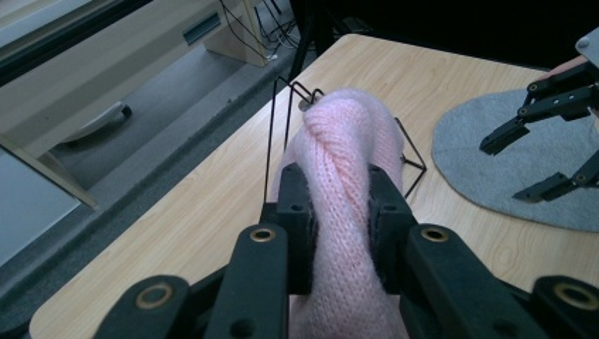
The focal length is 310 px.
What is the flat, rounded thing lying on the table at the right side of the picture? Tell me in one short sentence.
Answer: It looks like a grey felt-like mat.
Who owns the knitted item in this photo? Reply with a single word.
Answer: Unknown
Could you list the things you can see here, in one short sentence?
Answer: I can see a pink knitted item, black gripper jaws, a black wire stand, a wooden table, a grey mat, another gripper and some cables.
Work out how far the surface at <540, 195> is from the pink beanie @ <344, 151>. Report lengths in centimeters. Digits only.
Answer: 24.6
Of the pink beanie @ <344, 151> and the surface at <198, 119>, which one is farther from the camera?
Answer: surface at <198, 119>
